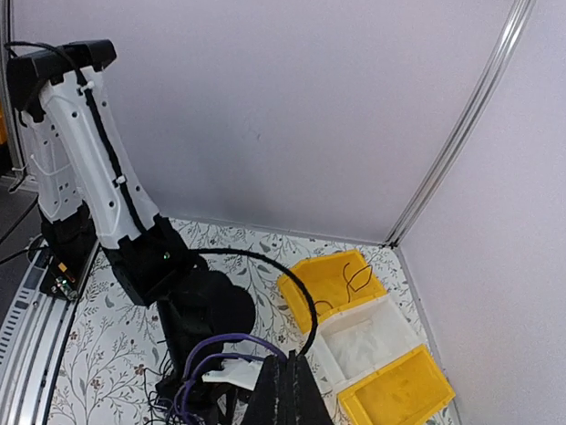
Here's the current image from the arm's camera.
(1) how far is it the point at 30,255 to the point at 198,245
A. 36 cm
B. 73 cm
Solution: A
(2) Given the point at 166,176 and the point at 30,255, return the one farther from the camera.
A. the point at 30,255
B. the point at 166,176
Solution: B
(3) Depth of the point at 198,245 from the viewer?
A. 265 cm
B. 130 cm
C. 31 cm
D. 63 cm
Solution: D
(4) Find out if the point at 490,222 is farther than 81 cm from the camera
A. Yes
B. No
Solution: B
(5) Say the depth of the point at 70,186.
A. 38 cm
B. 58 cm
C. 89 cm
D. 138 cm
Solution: A
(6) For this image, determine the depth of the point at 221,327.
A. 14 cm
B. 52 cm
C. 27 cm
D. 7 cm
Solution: C
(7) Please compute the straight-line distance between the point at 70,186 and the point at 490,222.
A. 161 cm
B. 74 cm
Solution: B
